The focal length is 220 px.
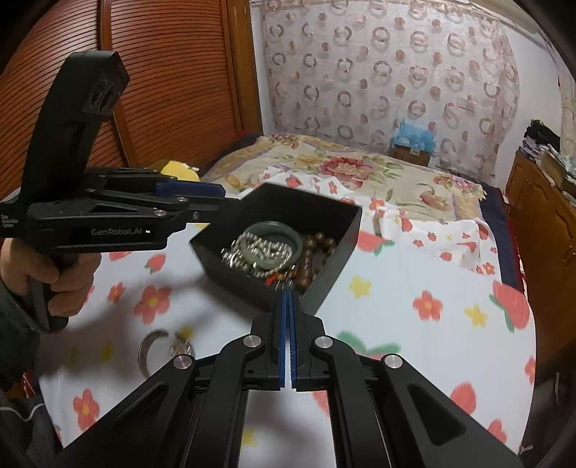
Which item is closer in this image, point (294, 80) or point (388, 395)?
point (388, 395)

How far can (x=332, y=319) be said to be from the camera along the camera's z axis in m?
0.193

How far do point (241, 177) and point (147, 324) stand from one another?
2.765ft

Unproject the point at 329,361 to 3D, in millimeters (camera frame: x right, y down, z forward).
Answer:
(15, 42, 70)

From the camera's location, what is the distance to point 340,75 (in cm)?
146.6

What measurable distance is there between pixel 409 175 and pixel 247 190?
802 millimetres

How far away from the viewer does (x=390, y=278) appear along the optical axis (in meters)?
0.218

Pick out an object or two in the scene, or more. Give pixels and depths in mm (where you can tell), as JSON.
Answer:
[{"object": "green bangle", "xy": [275, 241]}, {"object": "brown bead bracelet", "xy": [317, 248]}, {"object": "black box", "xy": [326, 230], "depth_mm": 255}]

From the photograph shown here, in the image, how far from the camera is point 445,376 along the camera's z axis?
0.131m

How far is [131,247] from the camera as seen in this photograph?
8.4 cm

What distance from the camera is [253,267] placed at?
0.758ft

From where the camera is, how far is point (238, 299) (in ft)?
0.717

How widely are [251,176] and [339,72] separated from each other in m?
1.401

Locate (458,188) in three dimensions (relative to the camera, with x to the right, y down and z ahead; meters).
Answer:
(0.879, -0.278, 0.861)

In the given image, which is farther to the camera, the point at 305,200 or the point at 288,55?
the point at 288,55

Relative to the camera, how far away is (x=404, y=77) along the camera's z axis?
122.4cm

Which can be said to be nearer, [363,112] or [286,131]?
[363,112]

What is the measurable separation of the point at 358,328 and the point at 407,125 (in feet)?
6.372
